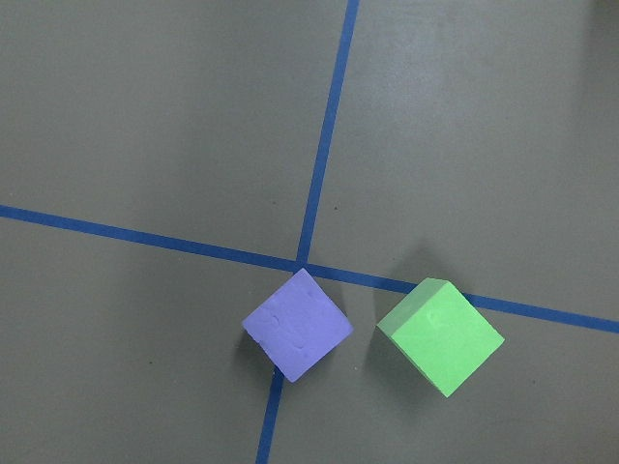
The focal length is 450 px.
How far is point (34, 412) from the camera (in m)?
0.380
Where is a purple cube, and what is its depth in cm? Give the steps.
Pixel: (297, 326)
Opposite edges: (266, 352), (328, 299)
Size in pixels = √((328 − 266)² + (352 − 299)²) = 82 px
Real size ≈ 6.0 cm
Depth = focal length × real size / size in pixels = 450 × 6.0 / 82 = 32.9 cm
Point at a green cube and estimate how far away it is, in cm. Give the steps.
Pixel: (443, 335)
Opposite edges: (406, 296), (475, 369)
Size in pixels = √((475 − 406)² + (369 − 296)²) = 100 px
Real size ≈ 7.7 cm
Depth = focal length × real size / size in pixels = 450 × 7.7 / 100 = 34.6 cm
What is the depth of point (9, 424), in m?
0.379
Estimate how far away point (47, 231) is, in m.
0.389
